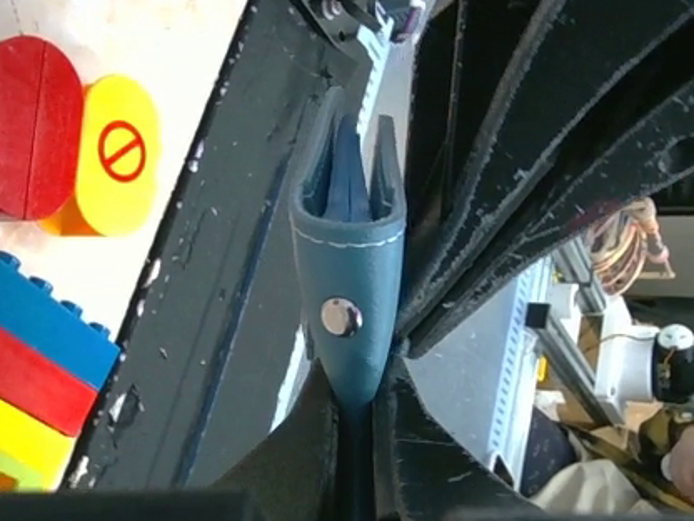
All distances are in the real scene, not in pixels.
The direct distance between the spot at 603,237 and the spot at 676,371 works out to 188.7 centimetres.
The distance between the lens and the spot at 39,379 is 25.5 centimetres.
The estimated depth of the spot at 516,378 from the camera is 77.8 centimetres.
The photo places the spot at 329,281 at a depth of 10.9 centimetres.
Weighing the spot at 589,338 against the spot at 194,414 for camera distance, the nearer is the spot at 194,414.
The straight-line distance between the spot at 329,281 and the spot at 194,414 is 27.5 centimetres.
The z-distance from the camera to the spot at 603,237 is 279.9 centimetres.
